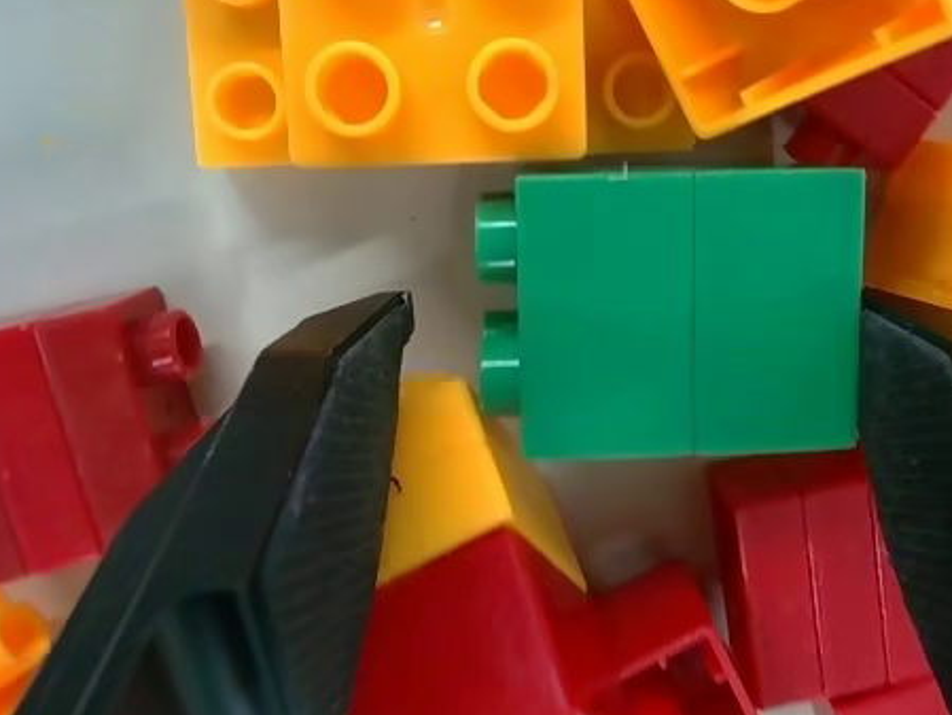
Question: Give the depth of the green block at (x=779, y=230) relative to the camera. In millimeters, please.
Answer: 93

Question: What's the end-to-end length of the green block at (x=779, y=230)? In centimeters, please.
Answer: 3.1

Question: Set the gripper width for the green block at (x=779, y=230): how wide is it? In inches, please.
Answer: 0.7

